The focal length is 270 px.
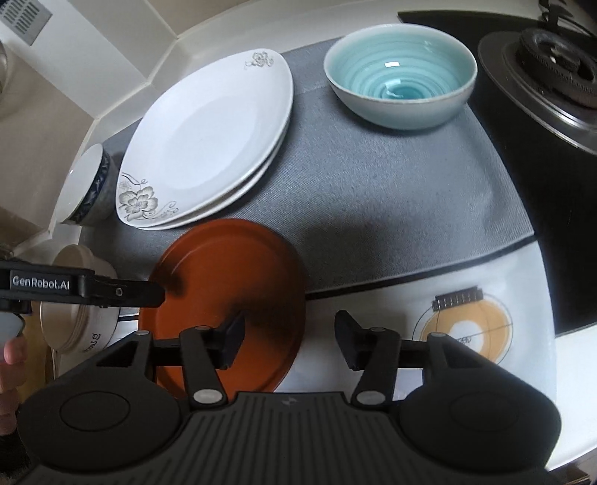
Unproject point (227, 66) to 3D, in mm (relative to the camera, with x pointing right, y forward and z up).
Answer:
(-74, 266, 212)

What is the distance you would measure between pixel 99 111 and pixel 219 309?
17.07 inches

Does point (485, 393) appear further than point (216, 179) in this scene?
No

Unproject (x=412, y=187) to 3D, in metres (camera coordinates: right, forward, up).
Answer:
(0.084, 0.175, 0.043)

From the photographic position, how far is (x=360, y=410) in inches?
2.05

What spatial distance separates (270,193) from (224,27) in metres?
0.379

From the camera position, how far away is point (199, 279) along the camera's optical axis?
0.193 m

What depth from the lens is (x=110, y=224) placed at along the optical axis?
29.3cm

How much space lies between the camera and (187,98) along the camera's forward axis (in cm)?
28.7

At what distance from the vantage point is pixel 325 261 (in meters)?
0.182

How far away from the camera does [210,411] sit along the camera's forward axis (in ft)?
0.168

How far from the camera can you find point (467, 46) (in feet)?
0.650

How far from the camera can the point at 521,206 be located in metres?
0.139

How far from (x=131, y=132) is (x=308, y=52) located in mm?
285

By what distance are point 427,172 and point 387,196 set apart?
0.118 ft

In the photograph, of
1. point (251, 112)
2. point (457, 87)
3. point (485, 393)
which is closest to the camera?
point (485, 393)

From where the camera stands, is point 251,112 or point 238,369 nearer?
point 238,369

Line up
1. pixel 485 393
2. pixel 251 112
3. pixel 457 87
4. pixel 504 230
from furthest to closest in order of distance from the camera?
1. pixel 251 112
2. pixel 457 87
3. pixel 504 230
4. pixel 485 393

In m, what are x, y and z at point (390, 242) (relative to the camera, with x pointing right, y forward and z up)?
(0.064, 0.170, 0.004)

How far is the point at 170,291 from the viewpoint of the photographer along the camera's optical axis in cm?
20.2

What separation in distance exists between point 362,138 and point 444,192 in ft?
0.256

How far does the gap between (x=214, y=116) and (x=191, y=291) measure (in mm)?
192
